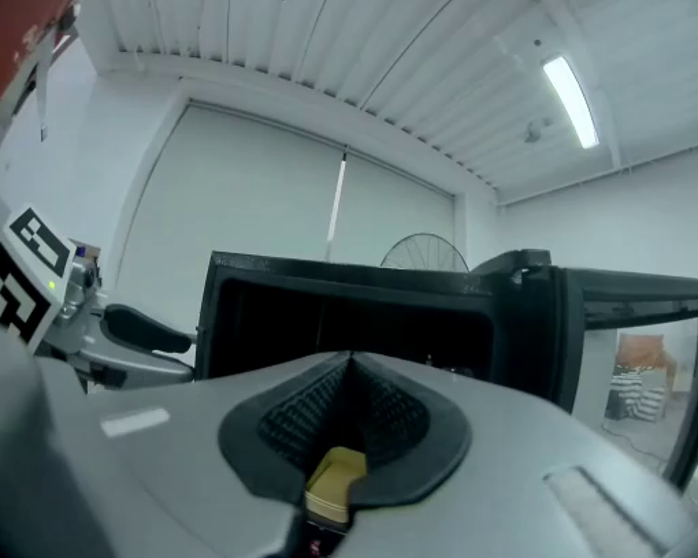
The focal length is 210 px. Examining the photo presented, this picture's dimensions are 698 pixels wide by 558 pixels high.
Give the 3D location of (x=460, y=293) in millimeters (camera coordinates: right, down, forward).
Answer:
(100, 15, 172)

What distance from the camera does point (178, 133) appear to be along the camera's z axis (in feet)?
4.233

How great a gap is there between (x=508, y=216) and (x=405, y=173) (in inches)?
75.23

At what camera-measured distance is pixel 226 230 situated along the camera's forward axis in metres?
1.555

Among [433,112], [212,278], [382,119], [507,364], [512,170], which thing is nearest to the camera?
[507,364]

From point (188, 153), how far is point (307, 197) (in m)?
1.190

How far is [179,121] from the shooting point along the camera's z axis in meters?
1.274

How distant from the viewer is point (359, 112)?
172.3cm

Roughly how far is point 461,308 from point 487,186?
3.546 metres

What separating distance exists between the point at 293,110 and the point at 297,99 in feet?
0.370

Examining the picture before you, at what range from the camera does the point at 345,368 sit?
4.23 inches

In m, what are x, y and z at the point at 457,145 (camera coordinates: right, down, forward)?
(1.329, -1.586, 1.998)

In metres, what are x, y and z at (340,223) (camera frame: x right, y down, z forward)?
(-0.090, -0.550, 1.996)

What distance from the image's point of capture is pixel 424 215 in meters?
2.417

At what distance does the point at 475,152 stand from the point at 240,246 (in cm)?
285.2

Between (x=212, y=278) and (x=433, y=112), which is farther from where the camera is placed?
(x=433, y=112)

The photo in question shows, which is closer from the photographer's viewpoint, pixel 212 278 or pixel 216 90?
pixel 212 278

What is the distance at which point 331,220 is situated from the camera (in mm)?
1944

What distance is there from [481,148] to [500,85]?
0.920m

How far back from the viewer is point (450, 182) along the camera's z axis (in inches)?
92.92

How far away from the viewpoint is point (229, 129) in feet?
4.868

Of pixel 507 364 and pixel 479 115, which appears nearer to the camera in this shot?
pixel 507 364

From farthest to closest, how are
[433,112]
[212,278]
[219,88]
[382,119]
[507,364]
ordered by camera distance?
[382,119] > [433,112] > [219,88] > [212,278] > [507,364]
